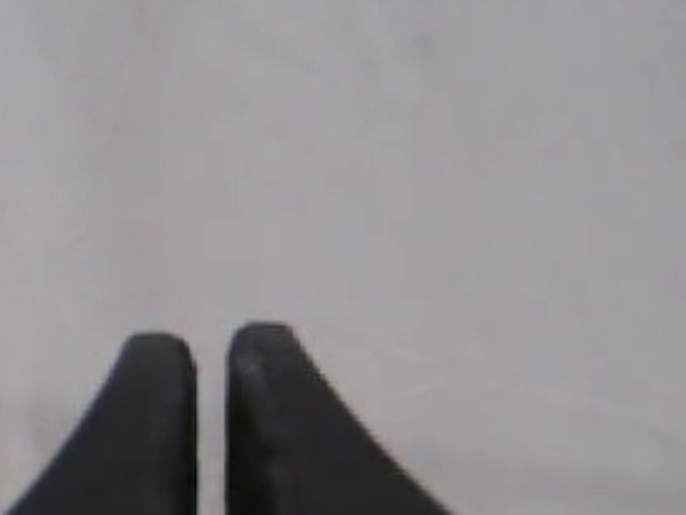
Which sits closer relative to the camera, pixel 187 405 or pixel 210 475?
pixel 187 405

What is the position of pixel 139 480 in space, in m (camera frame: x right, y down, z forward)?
(-0.014, 0.015, 0.087)

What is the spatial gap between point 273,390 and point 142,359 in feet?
0.05

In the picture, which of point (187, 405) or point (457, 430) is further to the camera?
point (457, 430)

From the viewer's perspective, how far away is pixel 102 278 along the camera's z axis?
0.84 metres

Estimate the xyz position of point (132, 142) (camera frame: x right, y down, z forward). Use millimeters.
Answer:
(-138, -75, 810)

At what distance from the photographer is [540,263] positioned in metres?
0.79

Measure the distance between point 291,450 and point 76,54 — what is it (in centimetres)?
74.2

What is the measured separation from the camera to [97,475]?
0.09 meters

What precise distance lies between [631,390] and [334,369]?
180 mm

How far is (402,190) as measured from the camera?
788 millimetres

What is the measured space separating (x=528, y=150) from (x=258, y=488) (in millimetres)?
691

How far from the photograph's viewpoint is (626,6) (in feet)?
2.42

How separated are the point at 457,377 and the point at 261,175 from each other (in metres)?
0.18

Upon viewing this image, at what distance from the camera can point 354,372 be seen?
82.8 centimetres

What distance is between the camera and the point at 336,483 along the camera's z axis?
3.48 inches

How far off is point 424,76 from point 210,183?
155 mm

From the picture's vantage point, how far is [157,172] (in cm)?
81.2

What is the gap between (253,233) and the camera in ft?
2.67

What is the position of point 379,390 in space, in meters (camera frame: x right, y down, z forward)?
(0.022, 0.085, 0.829)
